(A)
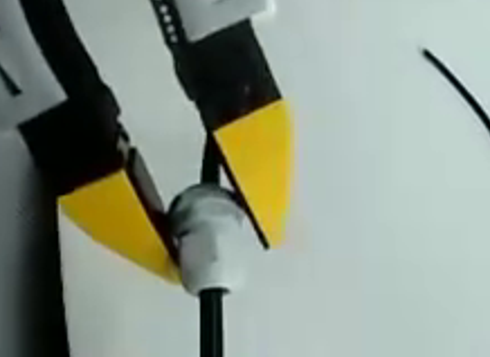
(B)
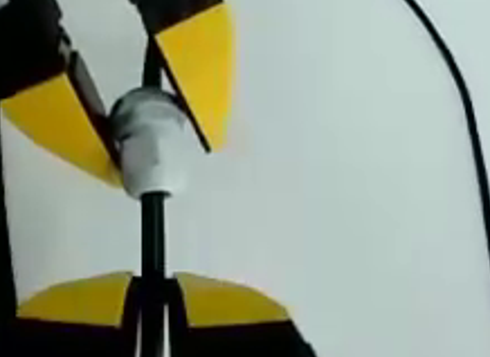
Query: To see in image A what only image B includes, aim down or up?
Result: down
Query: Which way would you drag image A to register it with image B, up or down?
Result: up
